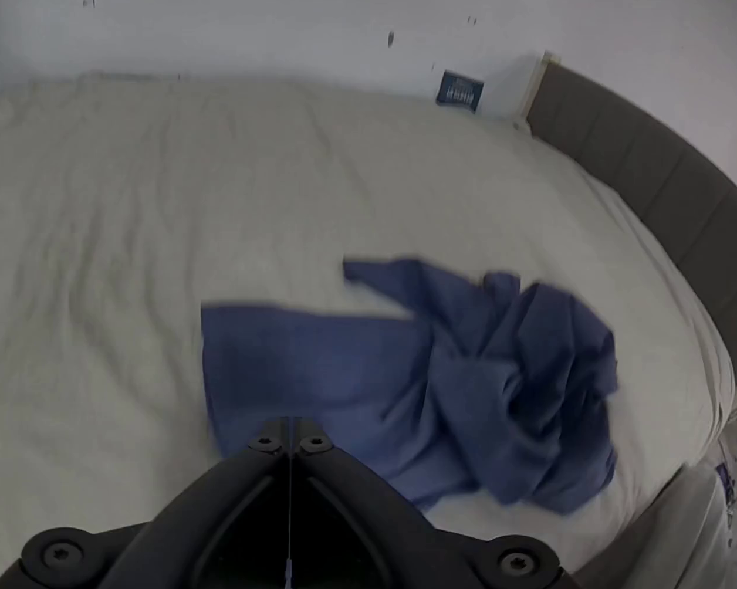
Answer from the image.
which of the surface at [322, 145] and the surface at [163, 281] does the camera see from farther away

Probably the surface at [322, 145].

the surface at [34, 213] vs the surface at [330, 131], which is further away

I'd go with the surface at [330, 131].

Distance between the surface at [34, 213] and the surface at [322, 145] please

Around 43.6cm.

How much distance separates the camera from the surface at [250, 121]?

Its depth is about 52.0cm.

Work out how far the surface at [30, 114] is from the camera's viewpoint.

It's roughly 38.1cm from the lens.

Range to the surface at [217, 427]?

19.5cm from the camera.

